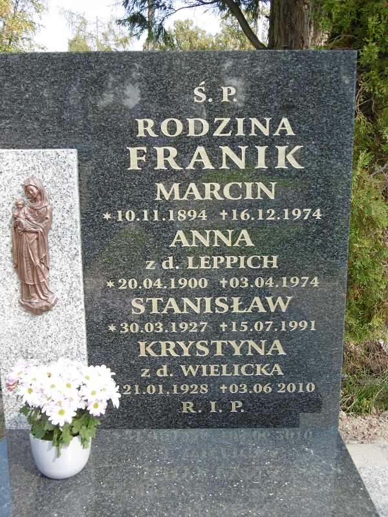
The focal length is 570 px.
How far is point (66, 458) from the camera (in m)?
1.264
